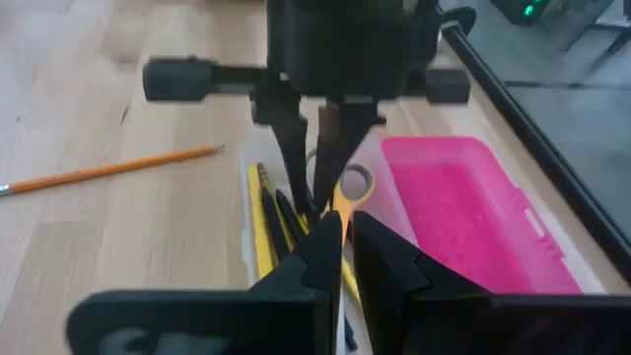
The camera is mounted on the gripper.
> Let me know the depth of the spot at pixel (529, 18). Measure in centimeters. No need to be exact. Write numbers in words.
Two hundred eighty-two centimetres.
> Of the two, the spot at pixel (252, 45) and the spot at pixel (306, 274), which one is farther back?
The spot at pixel (252, 45).
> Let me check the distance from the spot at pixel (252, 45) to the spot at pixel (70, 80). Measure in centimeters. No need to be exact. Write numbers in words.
Twenty-two centimetres.
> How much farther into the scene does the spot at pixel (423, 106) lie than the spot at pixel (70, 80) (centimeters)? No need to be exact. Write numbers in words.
Ten centimetres.
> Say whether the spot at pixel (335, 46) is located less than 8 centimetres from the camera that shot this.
No.
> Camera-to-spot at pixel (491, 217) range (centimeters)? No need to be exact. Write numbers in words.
Thirty-three centimetres.
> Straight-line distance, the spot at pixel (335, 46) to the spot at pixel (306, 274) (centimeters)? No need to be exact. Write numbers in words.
Ten centimetres.
